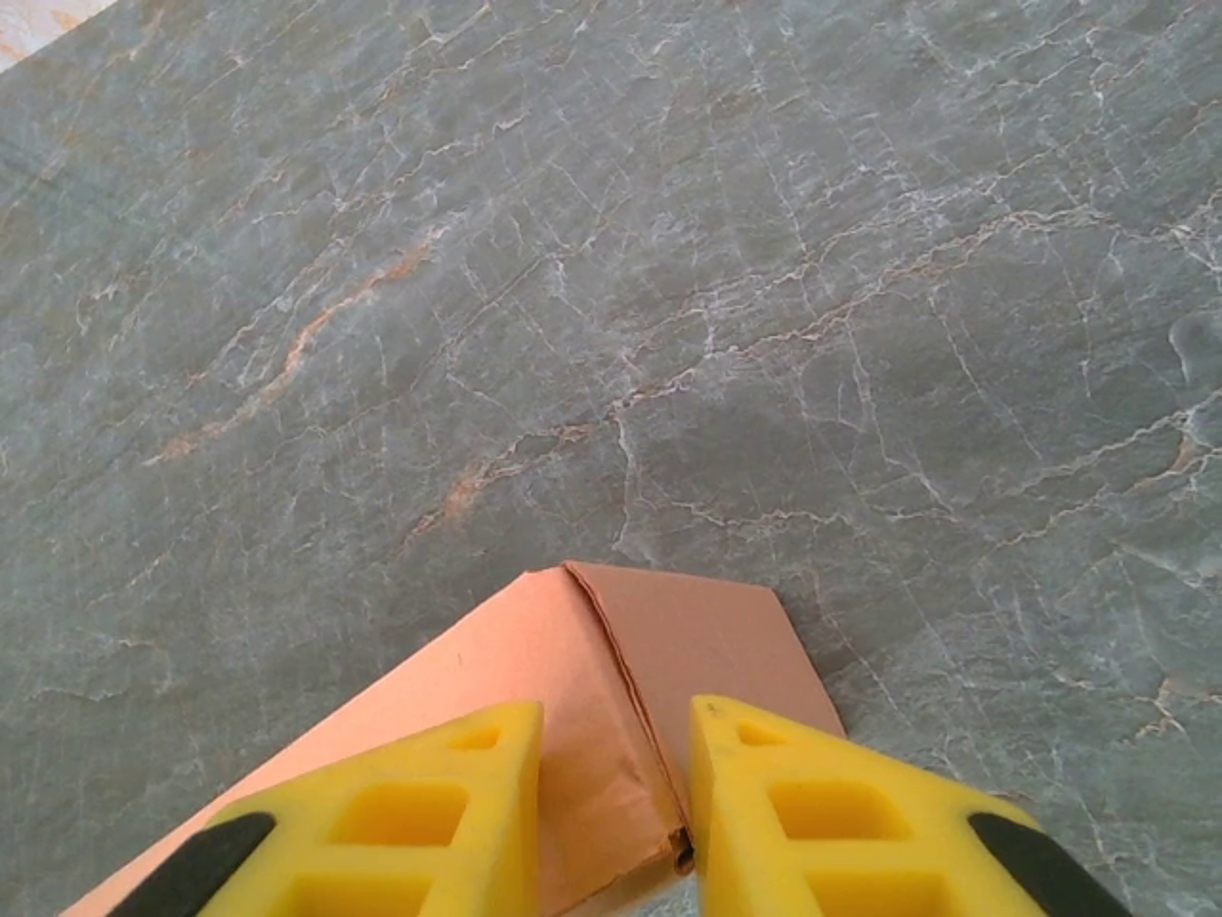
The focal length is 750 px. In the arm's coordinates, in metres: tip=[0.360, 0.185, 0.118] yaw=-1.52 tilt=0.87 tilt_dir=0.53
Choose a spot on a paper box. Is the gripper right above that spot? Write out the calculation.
Paper box: pixel (613, 644)
Where the gripper would land: (621, 733)
Gap right in the picture ≈ -0.001 m
Gap up in the picture ≈ 0.010 m
Picture right, in the arm's axes = (cos(yaw), sin(yaw)) = (cos(-1.52), sin(-1.52)) = (0.051, -0.999)
Picture up, in the arm's axes = (-sin(yaw), cos(yaw)) = (0.999, 0.051)
Move = gap right · picture right + gap up · picture up = -0.001 · (0.051, -0.999) + 0.010 · (0.999, 0.051) = (0.010, 0.002) m
Target = tip + move = (0.360, 0.185) + (0.010, 0.002) = (0.370, 0.187) m
Distance to move = √(0.010² + 0.002²) = 0.010 m
Lined up (within 0.02 m)? 0.010 < 0.02, so yes
